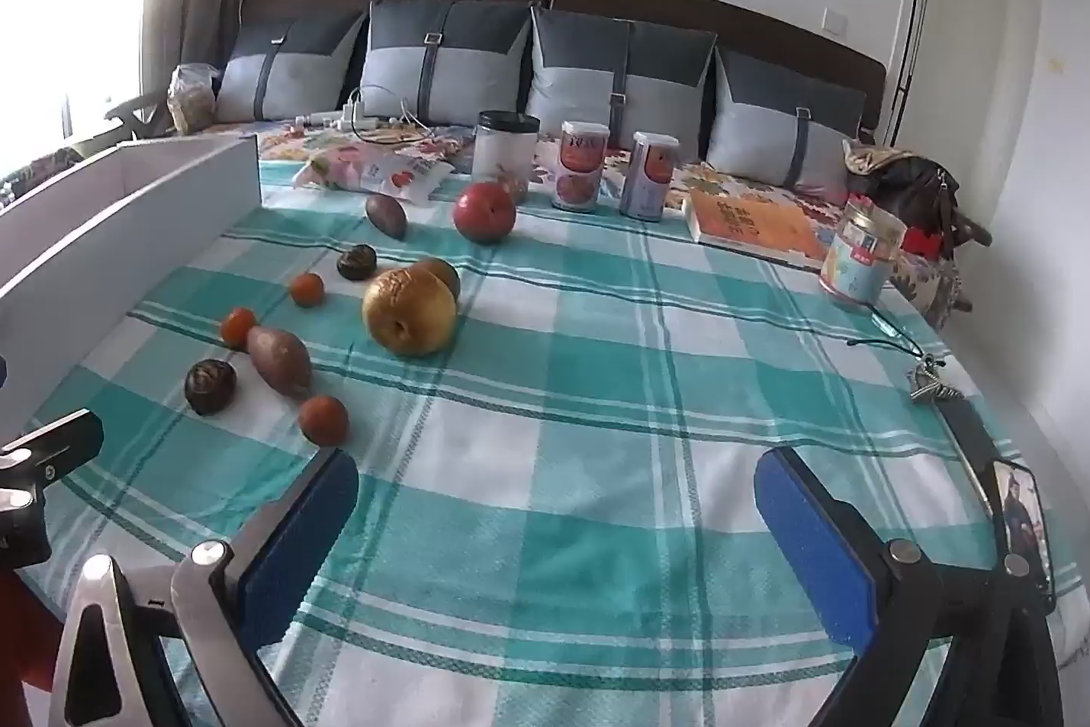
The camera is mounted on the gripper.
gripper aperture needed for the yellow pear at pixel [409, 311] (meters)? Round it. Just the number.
0.07

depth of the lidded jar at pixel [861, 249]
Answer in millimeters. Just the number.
485

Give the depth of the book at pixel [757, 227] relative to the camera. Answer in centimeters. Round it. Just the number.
63

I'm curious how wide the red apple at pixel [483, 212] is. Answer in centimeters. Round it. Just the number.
7

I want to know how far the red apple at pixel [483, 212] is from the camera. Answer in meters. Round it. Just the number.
0.50

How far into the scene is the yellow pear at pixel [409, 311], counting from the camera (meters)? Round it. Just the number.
0.32

